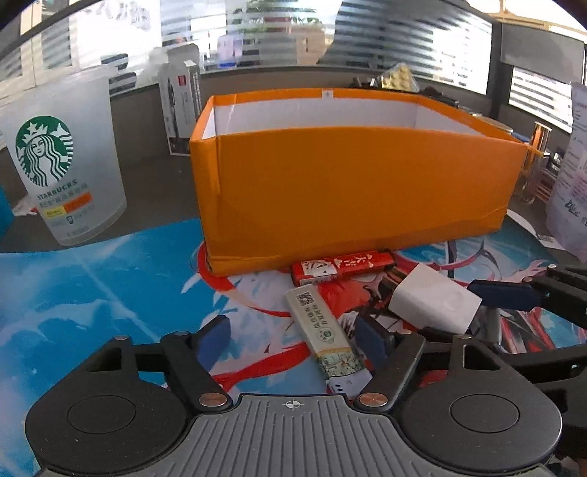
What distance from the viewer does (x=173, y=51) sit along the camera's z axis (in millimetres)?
310

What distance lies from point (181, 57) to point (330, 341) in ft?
1.397

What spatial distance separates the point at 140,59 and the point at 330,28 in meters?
0.323

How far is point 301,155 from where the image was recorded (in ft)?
0.481

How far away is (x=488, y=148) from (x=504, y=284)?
107 millimetres

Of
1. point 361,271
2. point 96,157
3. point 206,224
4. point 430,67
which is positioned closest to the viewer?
point 206,224

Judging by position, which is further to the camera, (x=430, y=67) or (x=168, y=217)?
(x=430, y=67)

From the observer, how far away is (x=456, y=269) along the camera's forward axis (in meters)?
0.200

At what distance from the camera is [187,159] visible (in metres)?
0.389

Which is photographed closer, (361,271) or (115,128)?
(361,271)

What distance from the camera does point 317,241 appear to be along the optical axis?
0.187 metres

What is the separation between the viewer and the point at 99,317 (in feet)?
0.534

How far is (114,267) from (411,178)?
0.814 ft

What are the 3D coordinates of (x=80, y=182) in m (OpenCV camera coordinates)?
(-0.212, -0.071, 0.203)

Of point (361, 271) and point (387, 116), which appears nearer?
point (361, 271)

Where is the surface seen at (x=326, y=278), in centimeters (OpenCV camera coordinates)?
(2.2, 1.7, 18.7)

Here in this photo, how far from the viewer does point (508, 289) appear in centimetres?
13.1

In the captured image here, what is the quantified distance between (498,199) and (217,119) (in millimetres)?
315

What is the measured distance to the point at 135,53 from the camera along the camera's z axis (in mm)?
301

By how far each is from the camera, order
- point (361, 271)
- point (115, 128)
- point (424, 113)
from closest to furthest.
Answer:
point (361, 271)
point (424, 113)
point (115, 128)

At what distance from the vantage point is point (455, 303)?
14.4 centimetres

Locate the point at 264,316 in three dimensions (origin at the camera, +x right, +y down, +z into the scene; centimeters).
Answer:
(-1.9, 4.0, 17.1)

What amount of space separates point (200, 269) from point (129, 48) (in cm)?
41.2
